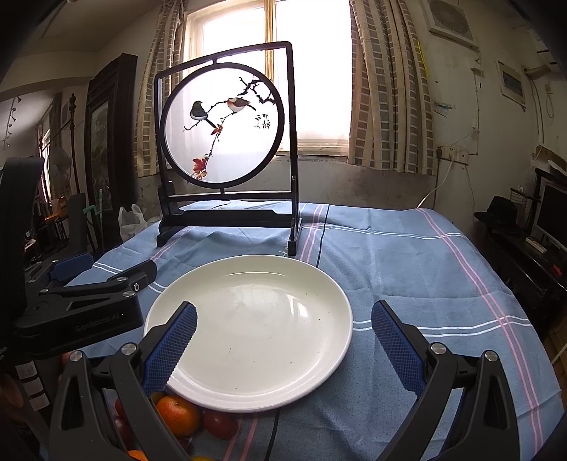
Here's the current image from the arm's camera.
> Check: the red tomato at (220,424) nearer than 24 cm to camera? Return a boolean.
True
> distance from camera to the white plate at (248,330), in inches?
Approx. 10.0 in.
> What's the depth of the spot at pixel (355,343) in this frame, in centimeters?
Approx. 23.0 cm.
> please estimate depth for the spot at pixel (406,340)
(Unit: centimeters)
Approx. 7.5 cm.
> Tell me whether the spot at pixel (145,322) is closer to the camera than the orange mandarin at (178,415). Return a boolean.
False
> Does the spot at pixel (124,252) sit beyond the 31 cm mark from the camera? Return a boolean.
True
